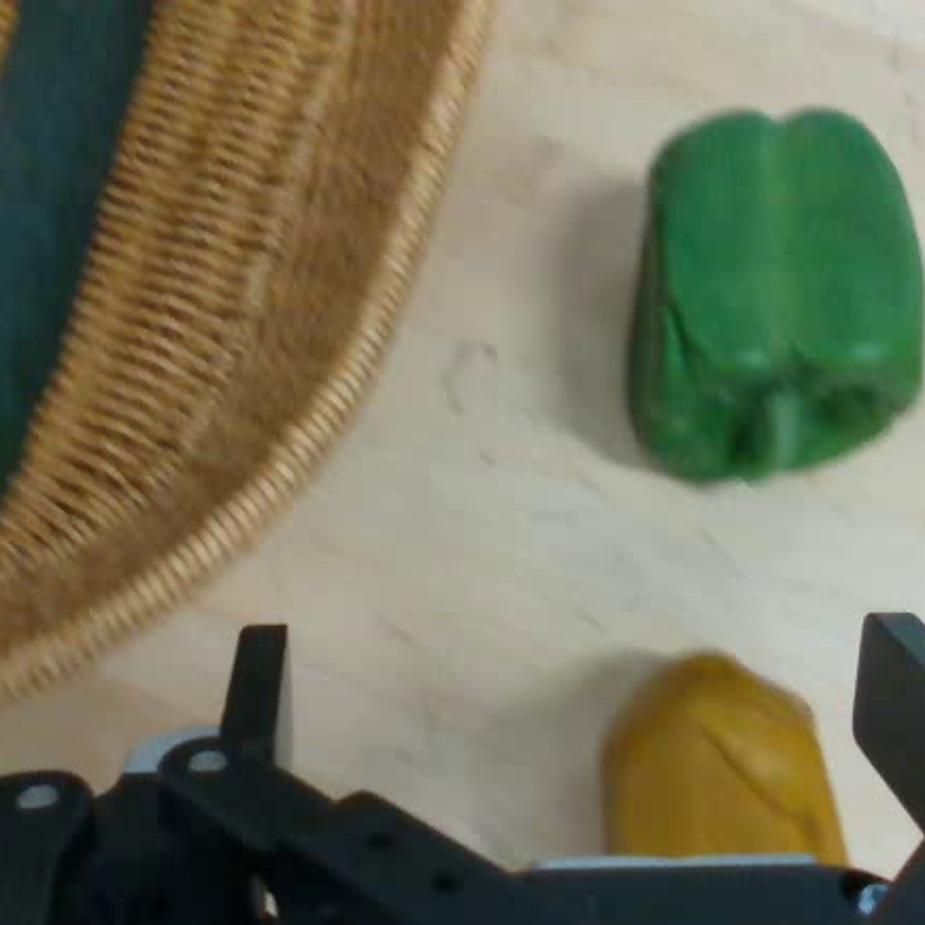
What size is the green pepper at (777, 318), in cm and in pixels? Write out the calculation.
True span ≈ 8.7 cm
Edge pixels: (777, 122), (777, 471)
Span in pixels = 471 - 122 = 349 px
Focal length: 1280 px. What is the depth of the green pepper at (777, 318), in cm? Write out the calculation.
Depth = focal length * true span / span in pixels = 1280 * 8.7 / 349 = 31.9 cm
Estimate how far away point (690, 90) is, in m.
0.370
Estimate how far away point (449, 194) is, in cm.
36.1
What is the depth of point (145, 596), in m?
0.256
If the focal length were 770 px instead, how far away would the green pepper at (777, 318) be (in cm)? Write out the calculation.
Depth = focal length * true span / span in pixels = 770 * 8.7 / 349 = 19.2 cm
